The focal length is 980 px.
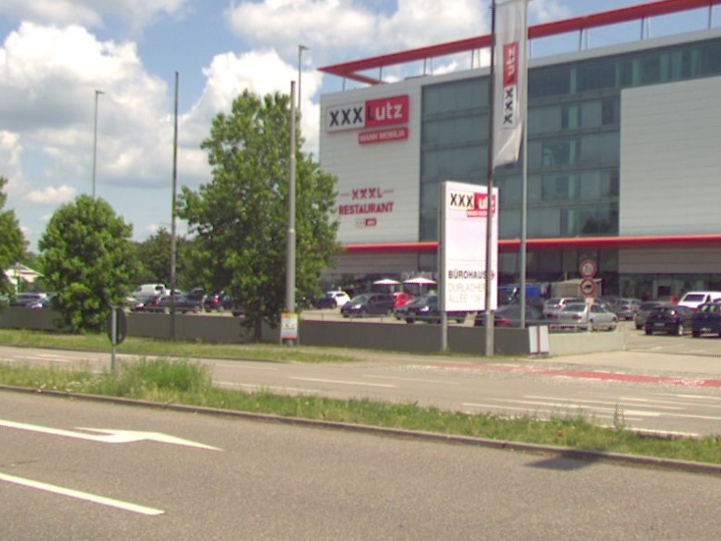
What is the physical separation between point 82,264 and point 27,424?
37.7 meters

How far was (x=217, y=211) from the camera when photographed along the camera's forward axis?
38227mm

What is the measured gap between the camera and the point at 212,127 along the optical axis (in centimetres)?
3992

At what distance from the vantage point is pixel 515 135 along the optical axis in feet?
99.9

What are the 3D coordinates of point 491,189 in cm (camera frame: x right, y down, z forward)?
(418, -249, 3124)

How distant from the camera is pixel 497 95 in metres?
31.1

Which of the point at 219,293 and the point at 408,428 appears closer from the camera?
the point at 408,428

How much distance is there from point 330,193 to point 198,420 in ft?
93.9

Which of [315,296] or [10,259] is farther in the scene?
[10,259]

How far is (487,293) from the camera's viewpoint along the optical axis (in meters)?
31.0

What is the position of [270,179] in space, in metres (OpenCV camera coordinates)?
(-3.66, -3.59, 39.55)

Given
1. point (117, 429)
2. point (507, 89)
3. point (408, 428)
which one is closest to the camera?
point (408, 428)

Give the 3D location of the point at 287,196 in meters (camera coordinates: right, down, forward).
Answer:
(-2.86, -2.81, 38.40)

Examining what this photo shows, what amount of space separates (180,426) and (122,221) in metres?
40.4

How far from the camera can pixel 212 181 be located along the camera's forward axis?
4015cm

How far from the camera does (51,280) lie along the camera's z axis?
4691 cm

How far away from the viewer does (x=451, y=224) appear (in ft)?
108

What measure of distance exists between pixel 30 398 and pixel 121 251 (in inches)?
1391

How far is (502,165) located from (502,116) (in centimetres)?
156

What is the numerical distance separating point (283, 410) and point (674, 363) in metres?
22.0

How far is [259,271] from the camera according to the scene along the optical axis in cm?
3842

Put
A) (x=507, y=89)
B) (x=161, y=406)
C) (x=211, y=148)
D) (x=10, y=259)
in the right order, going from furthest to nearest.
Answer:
(x=10, y=259), (x=211, y=148), (x=507, y=89), (x=161, y=406)

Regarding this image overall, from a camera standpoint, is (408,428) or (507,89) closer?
(408,428)
